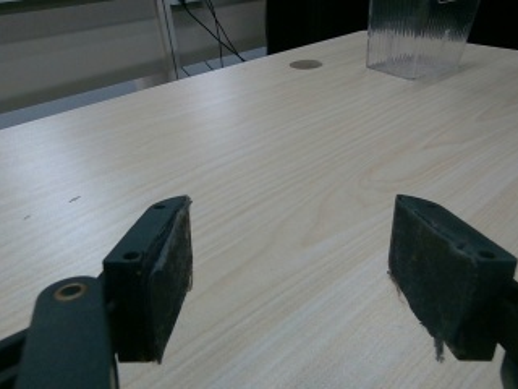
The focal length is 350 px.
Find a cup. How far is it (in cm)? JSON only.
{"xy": [418, 36], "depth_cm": 40.2}
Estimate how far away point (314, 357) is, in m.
0.155
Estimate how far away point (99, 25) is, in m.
1.223
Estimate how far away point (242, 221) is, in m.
0.233
